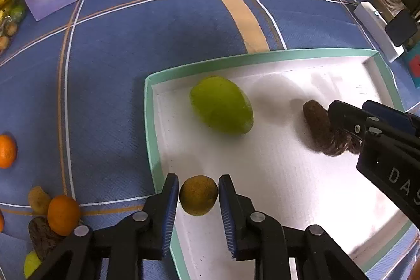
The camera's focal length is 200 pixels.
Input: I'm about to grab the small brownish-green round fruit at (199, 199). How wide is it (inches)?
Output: 0.9
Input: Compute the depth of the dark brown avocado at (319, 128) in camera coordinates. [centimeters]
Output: 14.0
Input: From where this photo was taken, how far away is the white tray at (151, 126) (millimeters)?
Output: 138
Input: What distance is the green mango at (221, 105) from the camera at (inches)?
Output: 5.3
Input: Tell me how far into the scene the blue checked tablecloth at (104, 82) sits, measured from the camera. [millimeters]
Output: 176
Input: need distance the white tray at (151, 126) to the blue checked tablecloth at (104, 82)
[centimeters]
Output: 8.2
